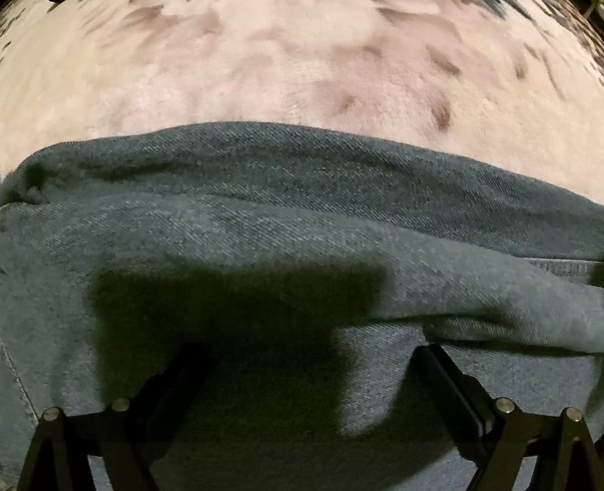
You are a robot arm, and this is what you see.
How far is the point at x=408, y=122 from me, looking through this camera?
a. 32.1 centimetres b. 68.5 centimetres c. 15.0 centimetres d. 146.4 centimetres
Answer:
c
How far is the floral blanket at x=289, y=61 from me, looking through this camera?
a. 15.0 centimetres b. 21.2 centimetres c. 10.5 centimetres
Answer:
a
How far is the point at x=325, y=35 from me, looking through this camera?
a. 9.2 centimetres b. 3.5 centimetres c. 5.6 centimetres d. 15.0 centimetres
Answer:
d
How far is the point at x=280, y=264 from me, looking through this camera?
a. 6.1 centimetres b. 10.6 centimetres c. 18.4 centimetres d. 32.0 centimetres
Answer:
b
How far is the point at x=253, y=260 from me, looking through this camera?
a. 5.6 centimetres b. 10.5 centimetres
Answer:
b
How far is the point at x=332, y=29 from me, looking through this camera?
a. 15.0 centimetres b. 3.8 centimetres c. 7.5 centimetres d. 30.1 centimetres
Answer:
a
